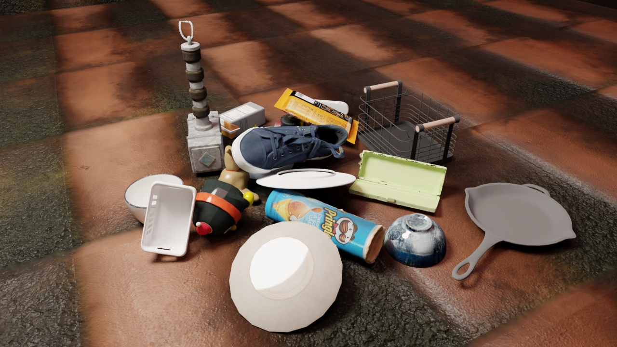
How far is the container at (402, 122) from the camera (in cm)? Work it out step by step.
Opposite edges: (358, 105), (457, 126)
Actual size ~ 24.6 cm
Size in the image = sqrt((457 - 358)**2 + (126 - 105)**2) = 101 px
Focal length ~ 440 px
Distance = focal length * actual size / size in the image = 440 * 24.6 / 101 = 107.2 cm
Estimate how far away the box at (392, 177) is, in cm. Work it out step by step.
Opposite edges: (358, 171), (441, 190)
Actual size ~ 18.5 cm
Size in the image = sqrt((441 - 358)**2 + (190 - 171)**2) = 85 px
Distance = focal length * actual size / size in the image = 440 * 18.5 / 85 = 95.8 cm
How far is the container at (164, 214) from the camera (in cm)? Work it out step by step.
Opposite edges: (174, 183), (162, 254)
Actual size ~ 13.2 cm
Size in the image = sqrt((174 - 162)**2 + (254 - 183)**2) = 72 px
Distance = focal length * actual size / size in the image = 440 * 13.2 / 72 = 80.7 cm
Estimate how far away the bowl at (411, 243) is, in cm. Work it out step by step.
Opposite edges: (384, 241), (446, 241)
Actual size ~ 11.4 cm
Size in the image = 446 - 384 = 62 px
Distance = focal length * actual size / size in the image = 440 * 11.4 / 62 = 80.9 cm
